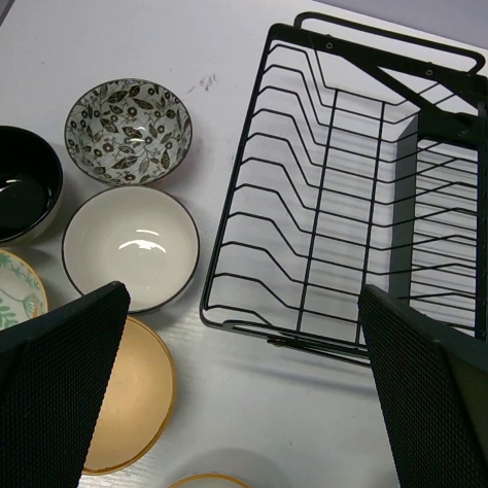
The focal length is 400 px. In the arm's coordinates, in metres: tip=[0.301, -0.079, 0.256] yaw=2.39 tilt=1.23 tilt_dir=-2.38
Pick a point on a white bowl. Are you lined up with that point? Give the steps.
White bowl: at (132, 235)
Spot straight below the gripper: (212, 349)
Error right in the picture ~ -0.083 m
Error up in the picture ~ 0.105 m
Picture right, in the arm's axes = (cos(yaw), sin(yaw)) = (cos(2.39), sin(2.39)) = (-0.731, 0.683)
Picture up, in the arm's axes = (-sin(yaw), cos(yaw)) = (-0.683, -0.731)
Move = error right * picture right + error up * picture up = -0.083 * (-0.731, 0.683) + 0.105 * (-0.683, -0.731) = (-0.011, -0.133) m
Goal = tip + move = (0.301, -0.079) + (-0.011, -0.133) = (0.290, -0.212) m
Length of the move = sqrt((-0.011)**2 + (-0.133)**2) = 0.133 m
Lined up (within 0.02 m)? 0.133 >= 0.02, so no
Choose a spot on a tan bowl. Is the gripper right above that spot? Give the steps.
Tan bowl: at (139, 399)
Spot straight below the gripper: (212, 349)
Error right in the picture ~ -0.061 m
Error up in the picture ~ -0.046 m
Picture right, in the arm's axes = (cos(yaw), sin(yaw)) = (cos(2.39), sin(2.39)) = (-0.731, 0.683)
Picture up, in the arm's axes = (-sin(yaw), cos(yaw)) = (-0.683, -0.731)
Move = error right * picture right + error up * picture up = -0.061 * (-0.731, 0.683) + (-0.046) * (-0.683, -0.731) = (0.076, -0.008) m
Goal = tip + move = (0.301, -0.079) + (0.076, -0.008) = (0.377, -0.087) m
Length of the move = sqrt(0.076**2 + (-0.008)**2) = 0.076 m
Lined up (within 0.02 m)? 0.076 >= 0.02, so no
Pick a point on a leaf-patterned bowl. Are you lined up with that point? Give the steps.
Leaf-patterned bowl: at (128, 127)
Spot straight below the gripper: (212, 349)
Error right in the picture ~ -0.101 m
Error up in the picture ~ 0.225 m
Picture right, in the arm's axes = (cos(yaw), sin(yaw)) = (cos(2.39), sin(2.39)) = (-0.731, 0.683)
Picture up, in the arm's axes = (-sin(yaw), cos(yaw)) = (-0.683, -0.731)
Move = error right * picture right + error up * picture up = -0.101 * (-0.731, 0.683) + 0.225 * (-0.683, -0.731) = (-0.080, -0.233) m
Goal = tip + move = (0.301, -0.079) + (-0.080, -0.233) = (0.221, -0.312) m
Length of the move = sqrt((-0.080)**2 + (-0.233)**2) = 0.246 m
Lined up (within 0.02 m)? 0.246 >= 0.02, so no
